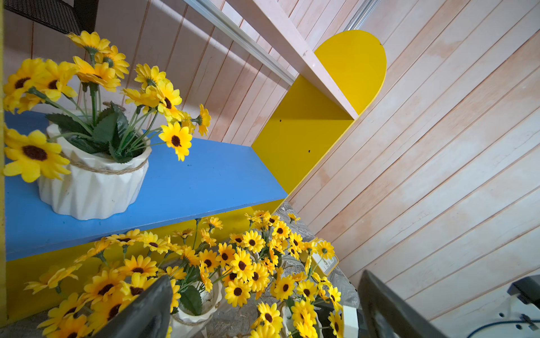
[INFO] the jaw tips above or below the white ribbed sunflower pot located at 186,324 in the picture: above
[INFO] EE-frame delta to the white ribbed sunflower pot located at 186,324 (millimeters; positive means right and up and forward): [-107, -199, 79]
